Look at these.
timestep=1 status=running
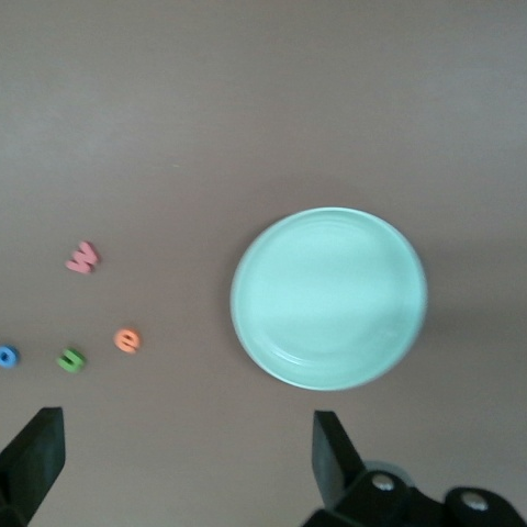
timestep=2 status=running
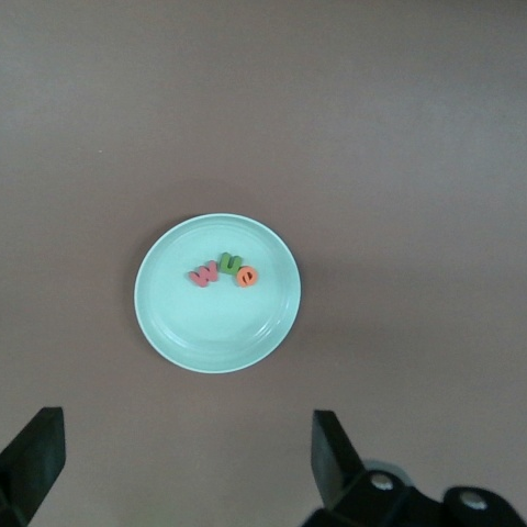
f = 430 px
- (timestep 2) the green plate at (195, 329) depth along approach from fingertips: 36.4 centimeters
